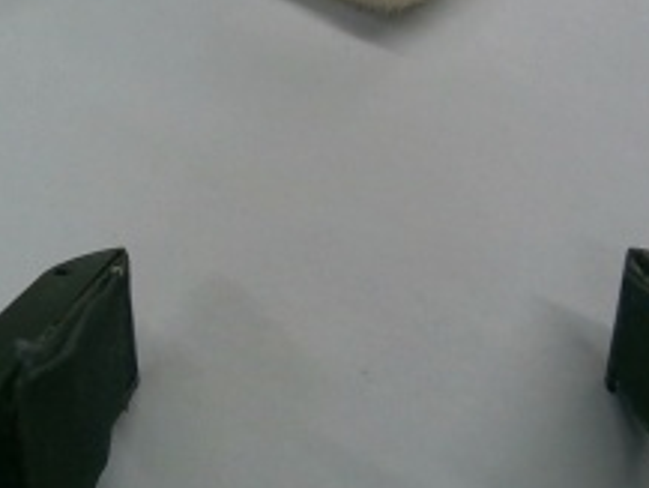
Which is closest to the camera between pixel (288, 97) and pixel (423, 378)? Use a full sentence.
Weighing pixel (288, 97) against pixel (423, 378) for camera distance, the nearer is pixel (423, 378).
Does pixel (195, 324) appear closer to the camera than pixel (405, 40) in this picture? Reply YES or NO.
YES.
Compare the depth of pixel (551, 28) and pixel (578, 348); which is closer to the camera? Use a full sentence.
Measured from the camera, the closer of pixel (551, 28) and pixel (578, 348) is pixel (578, 348).
